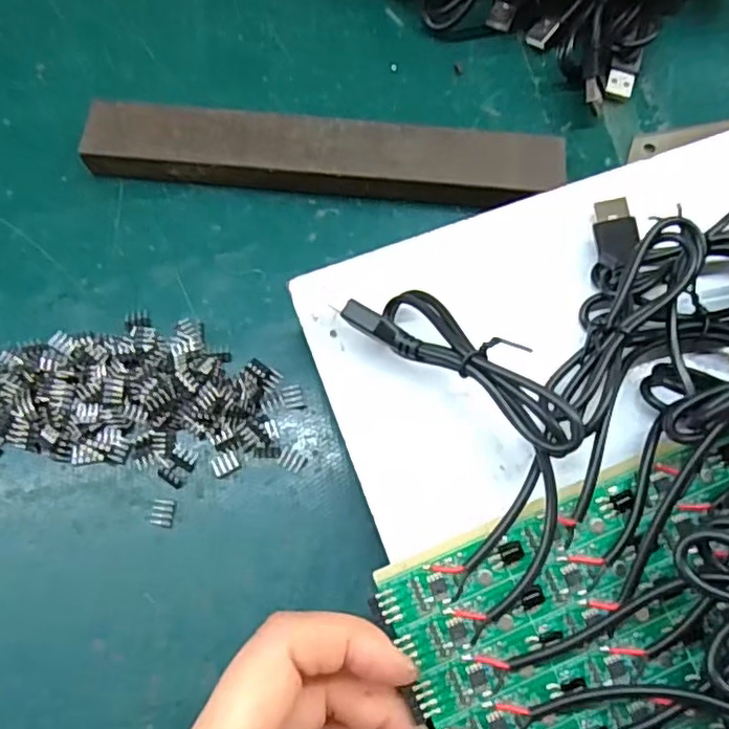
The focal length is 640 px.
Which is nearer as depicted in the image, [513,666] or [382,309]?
[513,666]

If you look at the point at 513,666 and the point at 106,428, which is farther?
the point at 106,428

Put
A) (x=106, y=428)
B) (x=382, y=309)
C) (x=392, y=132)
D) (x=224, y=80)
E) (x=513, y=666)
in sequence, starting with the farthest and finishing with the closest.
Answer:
1. (x=224, y=80)
2. (x=392, y=132)
3. (x=106, y=428)
4. (x=382, y=309)
5. (x=513, y=666)

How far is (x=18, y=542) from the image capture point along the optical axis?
0.235m

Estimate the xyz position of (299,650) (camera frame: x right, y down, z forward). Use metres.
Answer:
(-0.017, 0.073, 0.162)

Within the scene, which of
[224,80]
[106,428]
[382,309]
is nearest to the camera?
[382,309]

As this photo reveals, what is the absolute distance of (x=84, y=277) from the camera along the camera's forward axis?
0.895 feet

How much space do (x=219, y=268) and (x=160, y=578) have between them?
0.417 ft

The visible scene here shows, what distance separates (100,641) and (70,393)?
0.302ft

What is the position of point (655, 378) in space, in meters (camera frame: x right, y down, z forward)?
(0.096, 0.005, 0.210)

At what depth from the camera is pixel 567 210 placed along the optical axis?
0.239m

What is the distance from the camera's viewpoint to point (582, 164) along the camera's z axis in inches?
11.31

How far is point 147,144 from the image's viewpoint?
278mm

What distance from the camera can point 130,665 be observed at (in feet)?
0.728

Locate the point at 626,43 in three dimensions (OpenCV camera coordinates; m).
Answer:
(0.123, -0.151, 0.299)

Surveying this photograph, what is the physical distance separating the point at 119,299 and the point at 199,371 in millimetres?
53

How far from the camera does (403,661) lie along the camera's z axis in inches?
6.69

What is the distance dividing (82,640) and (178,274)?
0.146 meters

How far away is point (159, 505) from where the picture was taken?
0.785 feet

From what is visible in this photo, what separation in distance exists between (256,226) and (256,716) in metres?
0.196

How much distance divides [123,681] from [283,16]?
12.10 inches

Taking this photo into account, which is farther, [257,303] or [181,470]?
[257,303]

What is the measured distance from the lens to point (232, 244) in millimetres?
279
